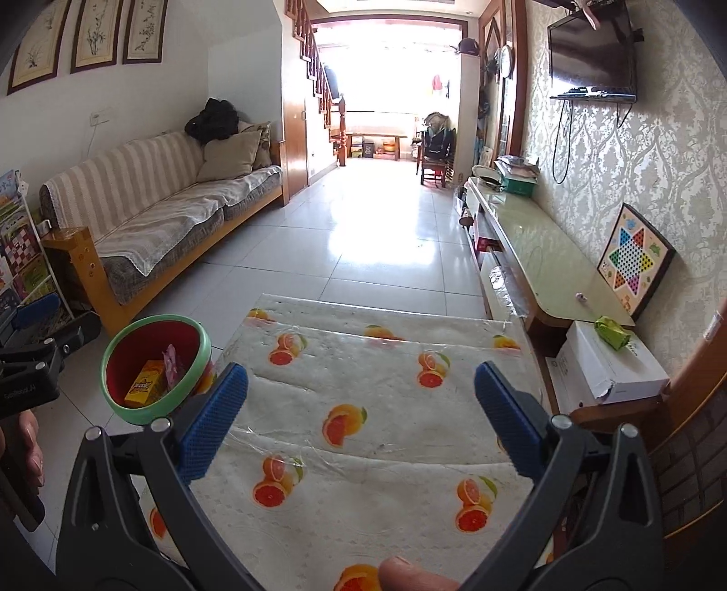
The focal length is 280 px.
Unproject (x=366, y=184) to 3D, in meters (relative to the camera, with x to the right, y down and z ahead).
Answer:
(0.056, -1.136, 3.022)

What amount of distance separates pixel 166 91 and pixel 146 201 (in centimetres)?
102.5

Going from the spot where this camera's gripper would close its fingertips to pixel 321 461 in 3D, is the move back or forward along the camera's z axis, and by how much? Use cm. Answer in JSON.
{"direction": "forward", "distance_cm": 17.2}

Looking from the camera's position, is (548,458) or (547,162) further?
(547,162)

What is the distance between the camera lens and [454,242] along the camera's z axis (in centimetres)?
183.0

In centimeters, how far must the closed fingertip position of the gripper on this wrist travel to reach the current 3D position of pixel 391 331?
38.2

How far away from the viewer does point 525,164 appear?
1470 mm

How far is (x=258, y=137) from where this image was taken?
1.88 metres

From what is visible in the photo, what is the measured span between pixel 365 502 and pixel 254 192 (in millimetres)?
1942

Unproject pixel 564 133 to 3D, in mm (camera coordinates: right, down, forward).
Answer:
(1073, -801, 1022)

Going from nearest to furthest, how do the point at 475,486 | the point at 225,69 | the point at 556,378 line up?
the point at 475,486, the point at 556,378, the point at 225,69

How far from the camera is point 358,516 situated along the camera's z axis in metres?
0.24

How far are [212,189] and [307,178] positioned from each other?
1438mm

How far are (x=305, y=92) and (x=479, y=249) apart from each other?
2380 mm

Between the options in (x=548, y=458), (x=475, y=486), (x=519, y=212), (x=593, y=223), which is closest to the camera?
(x=548, y=458)

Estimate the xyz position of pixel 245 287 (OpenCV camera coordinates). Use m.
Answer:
(-0.596, 0.013, 1.355)

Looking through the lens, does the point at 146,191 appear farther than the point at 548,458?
Yes

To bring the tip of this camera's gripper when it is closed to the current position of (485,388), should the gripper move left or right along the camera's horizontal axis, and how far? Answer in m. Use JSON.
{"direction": "right", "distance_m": 0.048}

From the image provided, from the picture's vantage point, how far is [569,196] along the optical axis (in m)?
1.05

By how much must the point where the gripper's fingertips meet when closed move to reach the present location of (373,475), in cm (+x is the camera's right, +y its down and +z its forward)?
(1.4, 19.8, 15.7)

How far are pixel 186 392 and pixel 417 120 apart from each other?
4.87m

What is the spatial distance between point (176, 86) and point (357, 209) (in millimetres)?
1998

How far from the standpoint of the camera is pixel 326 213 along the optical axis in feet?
7.29

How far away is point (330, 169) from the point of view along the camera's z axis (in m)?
3.57

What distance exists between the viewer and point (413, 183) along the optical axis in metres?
3.14

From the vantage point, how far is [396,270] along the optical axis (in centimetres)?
152.4

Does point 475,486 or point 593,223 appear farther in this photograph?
point 593,223
